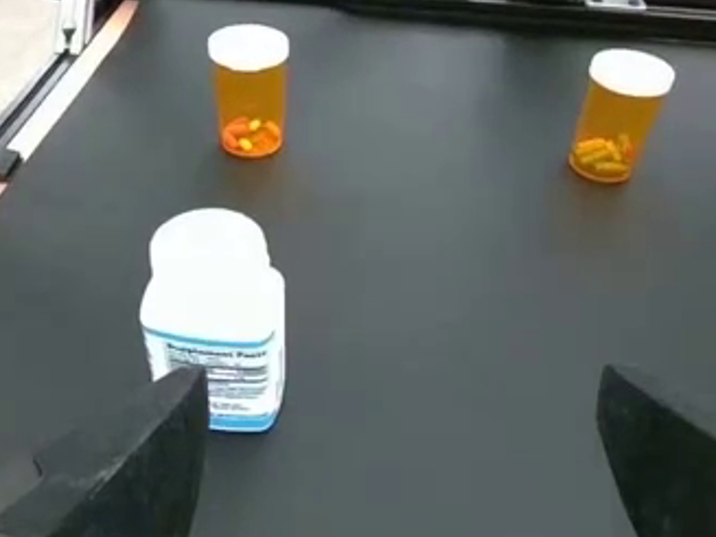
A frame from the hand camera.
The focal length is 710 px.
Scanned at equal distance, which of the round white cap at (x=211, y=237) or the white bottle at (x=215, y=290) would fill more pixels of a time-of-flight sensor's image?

the white bottle

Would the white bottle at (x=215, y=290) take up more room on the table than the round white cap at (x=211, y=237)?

yes

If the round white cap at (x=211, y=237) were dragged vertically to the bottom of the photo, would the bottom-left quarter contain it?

yes

